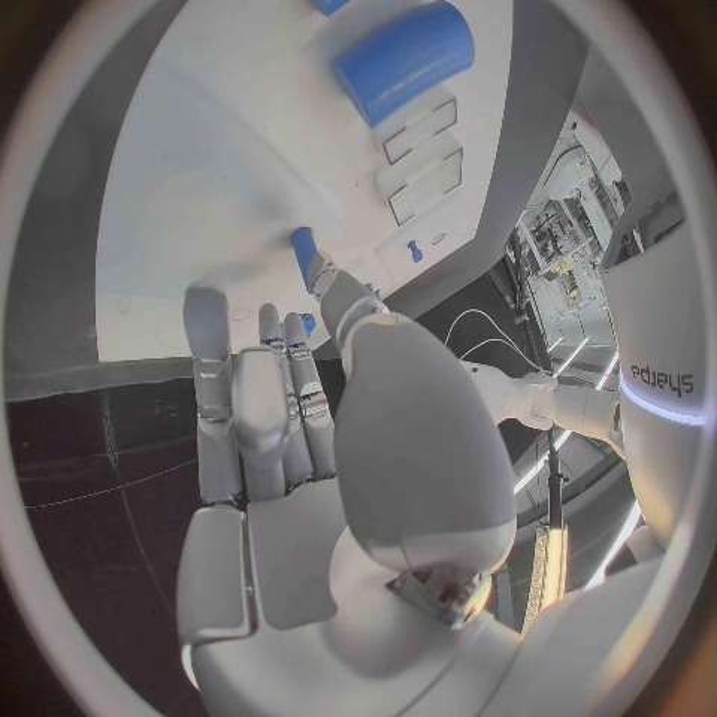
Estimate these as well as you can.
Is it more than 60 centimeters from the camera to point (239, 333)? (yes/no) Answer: no
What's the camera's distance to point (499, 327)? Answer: 64.9 centimeters
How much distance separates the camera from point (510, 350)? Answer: 63.6 centimeters
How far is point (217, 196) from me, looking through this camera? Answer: 8.7 centimeters
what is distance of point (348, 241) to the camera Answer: 18.5 centimeters
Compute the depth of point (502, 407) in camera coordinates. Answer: 35.5 centimeters
